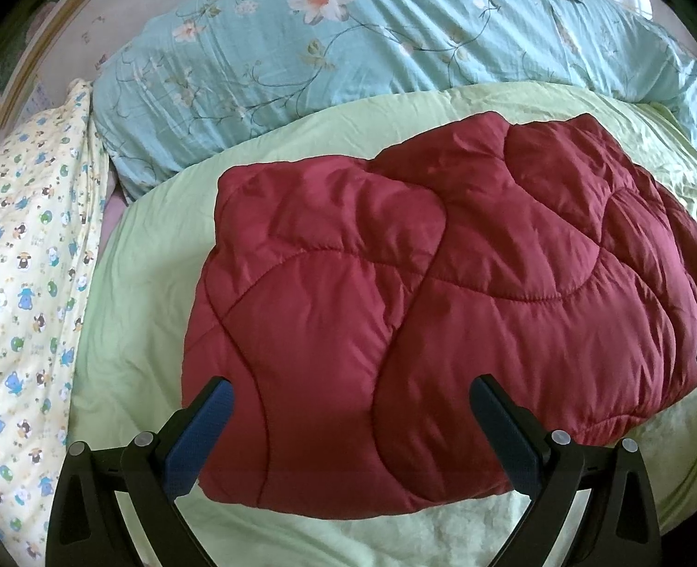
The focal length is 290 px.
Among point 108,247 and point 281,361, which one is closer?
point 281,361

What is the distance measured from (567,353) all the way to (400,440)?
0.098 m

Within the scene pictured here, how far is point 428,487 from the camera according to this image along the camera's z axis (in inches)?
4.57

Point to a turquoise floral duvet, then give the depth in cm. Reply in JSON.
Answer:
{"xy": [371, 55], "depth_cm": 41.9}

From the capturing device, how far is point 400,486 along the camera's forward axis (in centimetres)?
12.1

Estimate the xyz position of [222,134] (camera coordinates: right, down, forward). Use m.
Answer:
(-0.276, -0.326, 0.530)

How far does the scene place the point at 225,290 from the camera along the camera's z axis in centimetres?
20.6

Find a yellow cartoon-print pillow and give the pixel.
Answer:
[23, 279]

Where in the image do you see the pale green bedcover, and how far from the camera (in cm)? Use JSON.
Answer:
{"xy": [139, 265], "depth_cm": 42.9}

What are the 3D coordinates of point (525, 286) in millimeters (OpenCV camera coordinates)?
(98, 2, 139)

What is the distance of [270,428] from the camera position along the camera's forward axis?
5.76 inches

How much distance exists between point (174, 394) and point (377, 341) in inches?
10.66

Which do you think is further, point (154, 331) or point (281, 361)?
point (154, 331)

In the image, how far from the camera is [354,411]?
13.8 cm

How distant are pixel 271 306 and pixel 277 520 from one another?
189 mm

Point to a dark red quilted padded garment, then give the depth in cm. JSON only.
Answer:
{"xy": [441, 302], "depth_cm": 15.2}

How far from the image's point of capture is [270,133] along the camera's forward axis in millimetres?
521

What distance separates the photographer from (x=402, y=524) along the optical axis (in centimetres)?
15.9

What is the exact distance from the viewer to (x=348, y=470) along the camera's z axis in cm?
12.7

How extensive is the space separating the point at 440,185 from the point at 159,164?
0.673 metres

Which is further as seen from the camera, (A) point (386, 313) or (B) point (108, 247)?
(B) point (108, 247)
